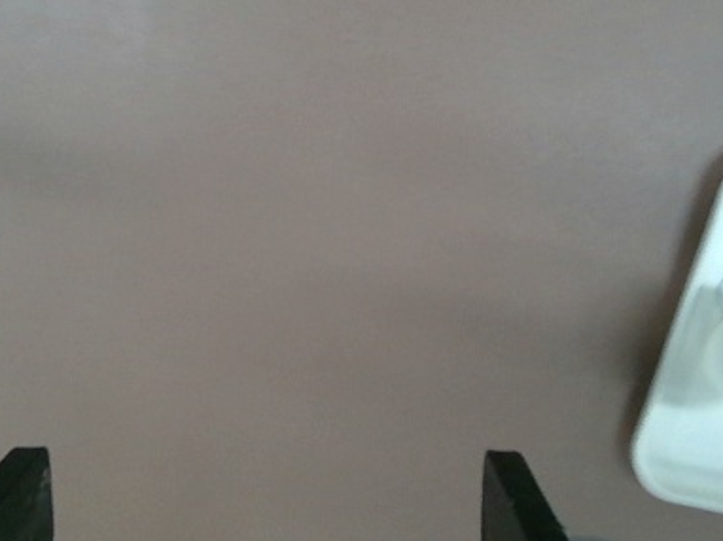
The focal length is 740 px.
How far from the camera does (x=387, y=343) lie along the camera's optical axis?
1.456ft

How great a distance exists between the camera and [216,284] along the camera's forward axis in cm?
42.9

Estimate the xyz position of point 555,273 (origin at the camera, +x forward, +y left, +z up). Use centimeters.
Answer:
(43.8, -11.2, -0.1)

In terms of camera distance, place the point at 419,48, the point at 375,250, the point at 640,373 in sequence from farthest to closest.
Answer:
the point at 640,373, the point at 375,250, the point at 419,48

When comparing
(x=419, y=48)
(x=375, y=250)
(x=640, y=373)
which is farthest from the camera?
(x=640, y=373)

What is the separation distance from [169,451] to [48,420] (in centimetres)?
7.7

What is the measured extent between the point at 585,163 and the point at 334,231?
0.148 meters

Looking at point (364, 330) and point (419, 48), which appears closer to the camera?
point (419, 48)

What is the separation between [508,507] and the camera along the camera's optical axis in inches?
5.23

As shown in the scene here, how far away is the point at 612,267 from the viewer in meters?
0.439

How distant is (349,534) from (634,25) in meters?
0.347

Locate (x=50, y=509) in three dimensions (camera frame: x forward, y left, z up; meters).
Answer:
(0.150, 0.064, -0.049)

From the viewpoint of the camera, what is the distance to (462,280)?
1.431 feet

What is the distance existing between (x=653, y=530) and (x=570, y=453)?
0.077 meters

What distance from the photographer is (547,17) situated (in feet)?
1.314

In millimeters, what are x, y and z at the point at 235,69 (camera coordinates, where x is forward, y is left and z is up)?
(398, 70, 112)

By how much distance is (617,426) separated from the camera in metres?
0.465

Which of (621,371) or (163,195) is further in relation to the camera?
(621,371)

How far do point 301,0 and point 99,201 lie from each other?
6.38 inches

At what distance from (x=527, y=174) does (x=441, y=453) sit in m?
0.177

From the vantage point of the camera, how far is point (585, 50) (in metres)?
0.406

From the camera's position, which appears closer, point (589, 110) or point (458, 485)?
point (589, 110)

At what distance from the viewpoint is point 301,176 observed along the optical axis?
0.416 m
